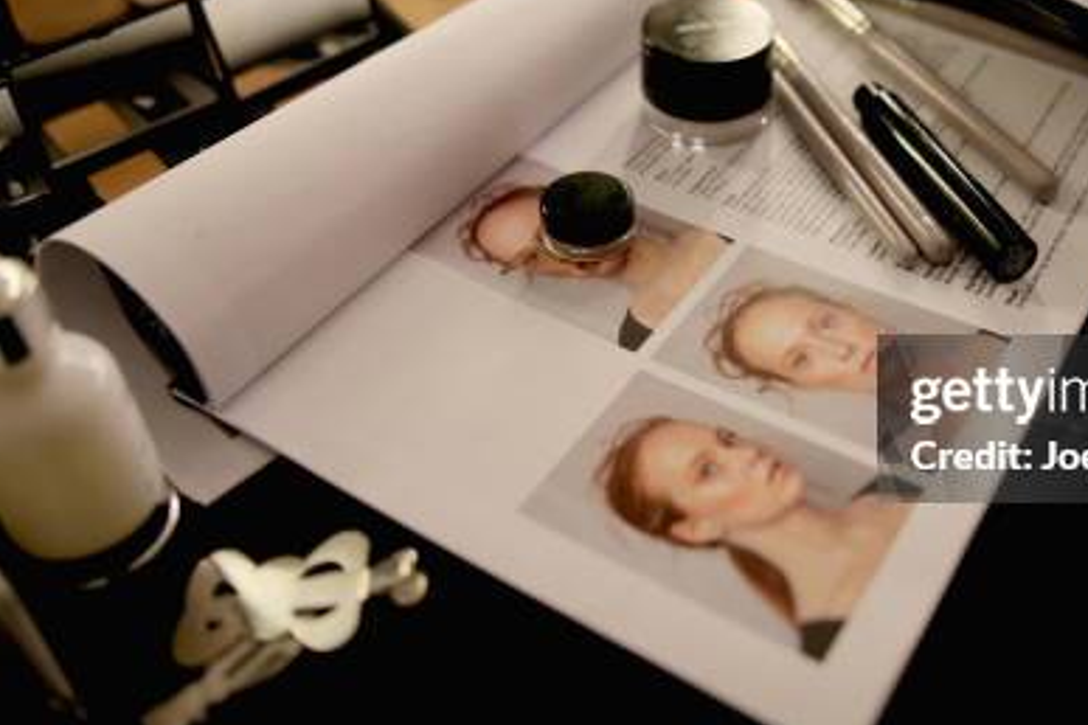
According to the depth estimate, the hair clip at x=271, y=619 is 43.5 centimetres from the camera.
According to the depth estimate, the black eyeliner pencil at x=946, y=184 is 55.0 centimetres from the camera.
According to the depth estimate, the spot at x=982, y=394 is 49.4 centimetres from the camera.
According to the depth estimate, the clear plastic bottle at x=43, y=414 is 41.3 centimetres from the camera.
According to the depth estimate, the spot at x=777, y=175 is 58.2 centimetres from the camera.
